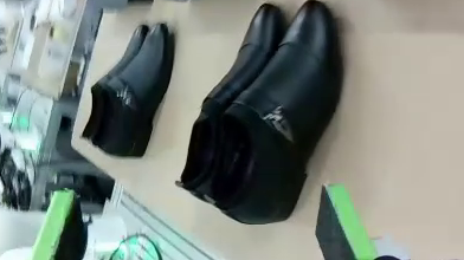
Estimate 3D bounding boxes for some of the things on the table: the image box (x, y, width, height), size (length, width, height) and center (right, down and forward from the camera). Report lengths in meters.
- black leather shoe: [212, 0, 131, 223], [0.258, 0.068, 0.095], [0.061, -0.023, 0.481] m

